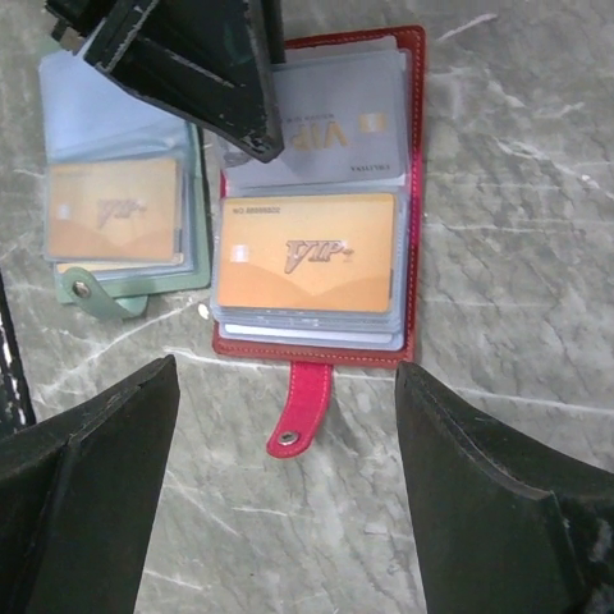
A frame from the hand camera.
[INFO] the orange credit card seen at (307,246) axial distance ahead of gripper: 11 cm
